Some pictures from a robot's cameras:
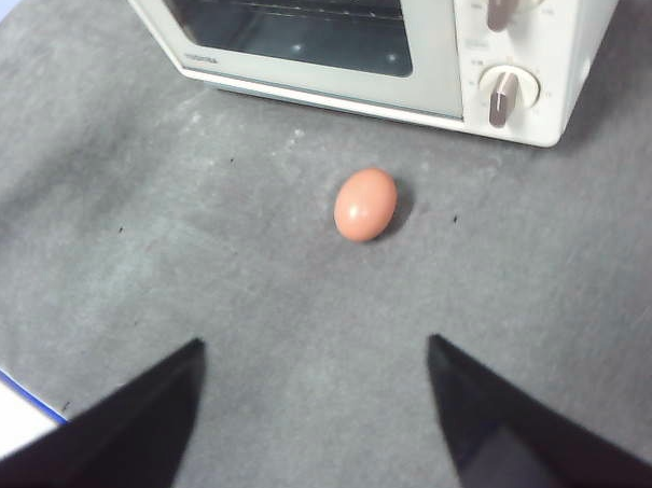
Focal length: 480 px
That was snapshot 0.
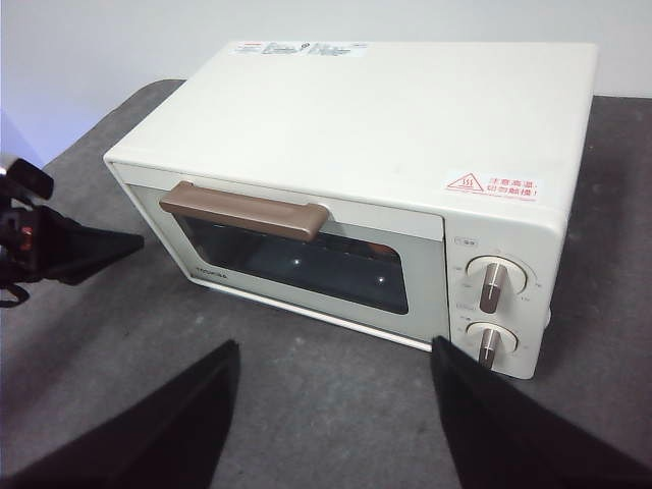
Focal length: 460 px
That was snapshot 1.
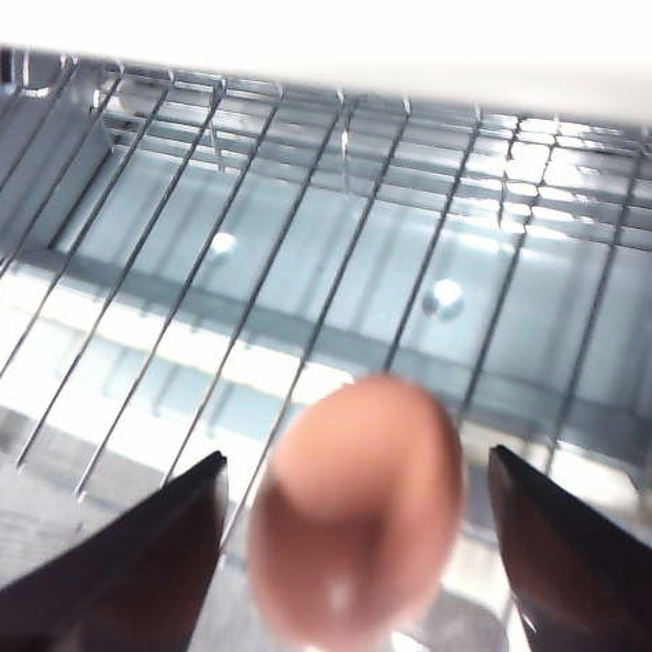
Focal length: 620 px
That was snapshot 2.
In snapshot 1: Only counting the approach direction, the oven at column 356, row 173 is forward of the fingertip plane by 0.20 m.
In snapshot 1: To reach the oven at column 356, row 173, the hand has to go right.
